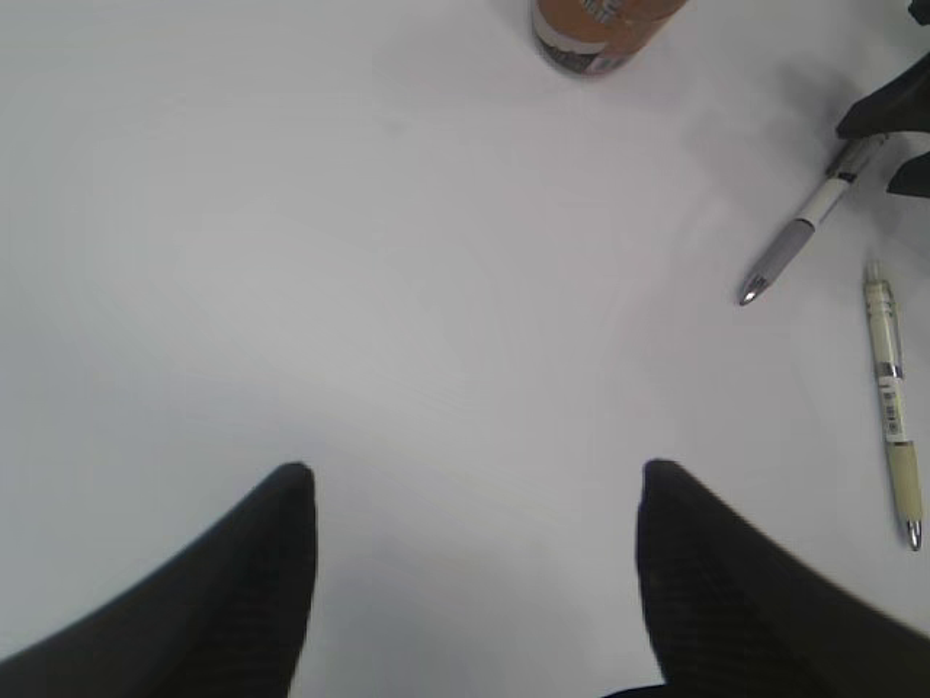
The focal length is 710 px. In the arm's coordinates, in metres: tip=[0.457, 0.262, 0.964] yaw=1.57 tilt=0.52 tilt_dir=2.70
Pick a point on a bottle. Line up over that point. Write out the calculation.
Bottle: pixel (589, 37)
Going straight down, the gripper lands at: (365, 441)
Gap right in the picture ~ 0.088 m
Gap up in the picture ~ 0.173 m
Picture right, in the arm's axes = (cos(yaw), sin(yaw)) = (cos(1.57), sin(1.57)) = (0.001, 1.000)
Picture up, in the arm's axes = (-sin(yaw), cos(yaw)) = (-1.000, 0.001)
Move = gap right * picture right + gap up * picture up = 0.088 * (0.001, 1.000) + 0.173 * (-1.000, 0.001) = (-0.173, 0.088) m
New position = tip + move = (0.457, 0.262) + (-0.173, 0.088) = (0.284, 0.350) m
Distance to move = sqrt((-0.173)**2 + 0.088**2) = 0.194 m
Lined up already (within 0.02 m)? 0.194 >= 0.02, so no
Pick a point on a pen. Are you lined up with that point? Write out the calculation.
Pen: pixel (879, 298)
Going straight down, the gripper lands at: (365, 441)
Gap right in the picture ~ 0.253 m
Gap up in the picture ~ 0.070 m
Picture right, in the arm's axes = (cos(yaw), sin(yaw)) = (cos(1.57), sin(1.57)) = (0.001, 1.000)
Picture up, in the arm's axes = (-sin(yaw), cos(yaw)) = (-1.000, 0.001)
Move = gap right * picture right + gap up * picture up = 0.253 * (0.001, 1.000) + 0.070 * (-1.000, 0.001) = (-0.070, 0.253) m
New position = tip + move = (0.457, 0.262) + (-0.070, 0.253) = (0.387, 0.515) m
Distance to move = sqrt((-0.070)**2 + 0.253**2) = 0.263 m
Lined up (within 0.02 m)? 0.263 >= 0.02, so no
